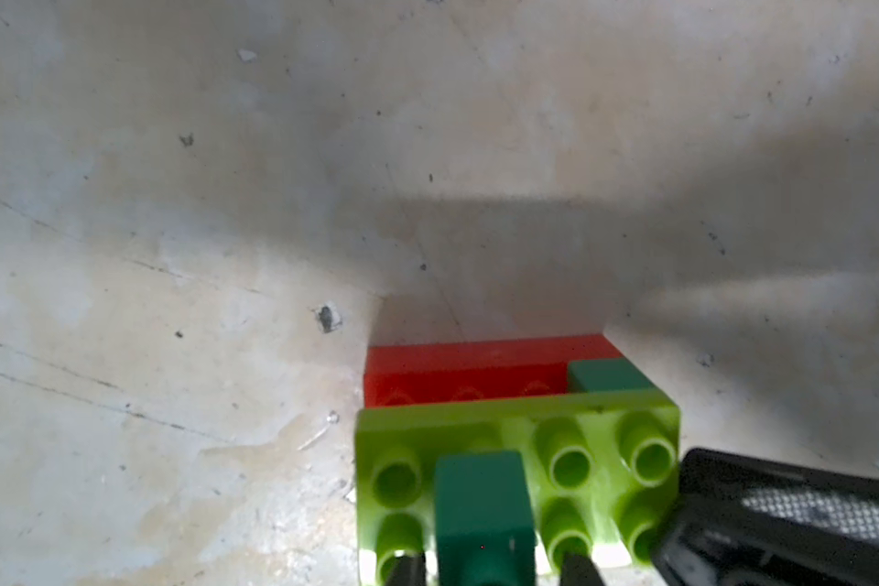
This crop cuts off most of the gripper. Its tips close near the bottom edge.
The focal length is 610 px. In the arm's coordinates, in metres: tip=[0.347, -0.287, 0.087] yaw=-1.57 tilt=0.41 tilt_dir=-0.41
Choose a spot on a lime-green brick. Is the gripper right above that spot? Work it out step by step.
Lime-green brick: pixel (602, 458)
Going straight down, the gripper lands at: (503, 585)
Gap right in the image ≈ 0.023 m
Gap up in the image ≈ 0.008 m
Image right, in the arm's axes = (cos(yaw), sin(yaw)) = (cos(-1.57), sin(-1.57)) = (0.001, -1.000)
Image up, in the arm's axes = (-sin(yaw), cos(yaw)) = (1.000, 0.001)
Move = gap right × image right + gap up × image up = 0.023 × (0.001, -1.000) + 0.008 × (1.000, 0.001) = (0.008, -0.023) m
Goal = tip + move = (0.347, -0.287) + (0.008, -0.023) = (0.355, -0.310) m
Distance to move = √(0.008² + (-0.023)²) = 0.024 m
Lined up (within 0.02 m)? 0.024 ≥ 0.02, so no
